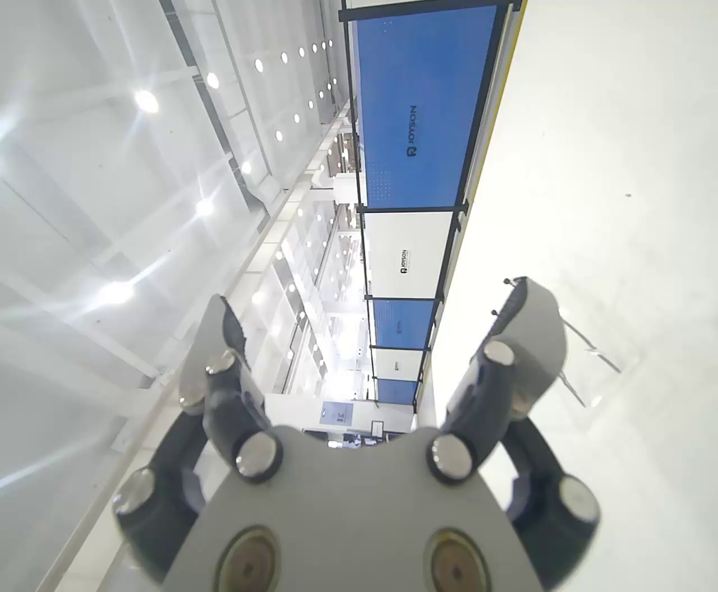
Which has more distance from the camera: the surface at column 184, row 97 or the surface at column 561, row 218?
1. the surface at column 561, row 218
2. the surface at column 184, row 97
2. the surface at column 184, row 97
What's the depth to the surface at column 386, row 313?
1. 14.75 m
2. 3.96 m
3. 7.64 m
2. 3.96 m
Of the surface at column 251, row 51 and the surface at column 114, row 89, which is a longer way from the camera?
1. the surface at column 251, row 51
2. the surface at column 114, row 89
1. the surface at column 251, row 51
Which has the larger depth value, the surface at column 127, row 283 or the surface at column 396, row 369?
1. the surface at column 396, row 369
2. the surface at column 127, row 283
1. the surface at column 396, row 369
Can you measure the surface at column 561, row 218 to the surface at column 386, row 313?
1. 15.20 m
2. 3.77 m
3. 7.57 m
2. 3.77 m
